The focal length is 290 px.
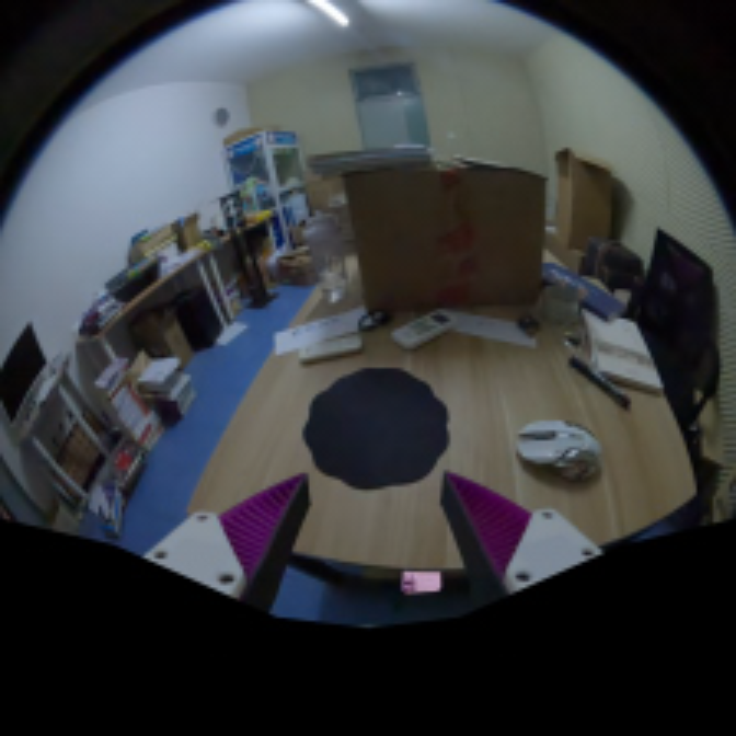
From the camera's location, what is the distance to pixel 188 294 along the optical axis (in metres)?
1.972

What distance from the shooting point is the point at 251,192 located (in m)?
2.791

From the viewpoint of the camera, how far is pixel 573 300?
0.509 m

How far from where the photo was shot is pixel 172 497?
1.043 meters

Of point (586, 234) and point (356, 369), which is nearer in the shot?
point (356, 369)

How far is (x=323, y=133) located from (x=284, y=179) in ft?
3.054

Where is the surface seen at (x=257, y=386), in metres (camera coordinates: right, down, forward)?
(-0.204, 0.034, 0.505)

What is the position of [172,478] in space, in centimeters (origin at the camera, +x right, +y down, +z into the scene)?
(-101.1, 57.1, 113.8)

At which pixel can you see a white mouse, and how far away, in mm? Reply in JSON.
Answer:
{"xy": [556, 448], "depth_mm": 276}

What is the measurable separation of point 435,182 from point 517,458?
1.569 feet

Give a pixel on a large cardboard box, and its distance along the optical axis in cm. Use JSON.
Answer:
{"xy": [441, 231], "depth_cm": 50.3}

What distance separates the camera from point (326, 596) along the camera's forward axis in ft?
2.398

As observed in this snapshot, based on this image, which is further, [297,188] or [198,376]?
[297,188]

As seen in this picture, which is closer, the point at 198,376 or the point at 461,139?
the point at 198,376

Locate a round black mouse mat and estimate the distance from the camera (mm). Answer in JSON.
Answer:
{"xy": [379, 425], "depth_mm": 394}

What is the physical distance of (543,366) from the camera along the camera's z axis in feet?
1.414

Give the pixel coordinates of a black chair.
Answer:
(678, 313)

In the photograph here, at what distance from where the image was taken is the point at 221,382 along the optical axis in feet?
5.632

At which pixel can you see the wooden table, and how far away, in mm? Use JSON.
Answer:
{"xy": [494, 395], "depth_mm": 402}

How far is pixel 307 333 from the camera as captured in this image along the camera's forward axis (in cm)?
62.1

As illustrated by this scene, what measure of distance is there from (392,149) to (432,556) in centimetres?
66.7

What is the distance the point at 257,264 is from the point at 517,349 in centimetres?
267.6
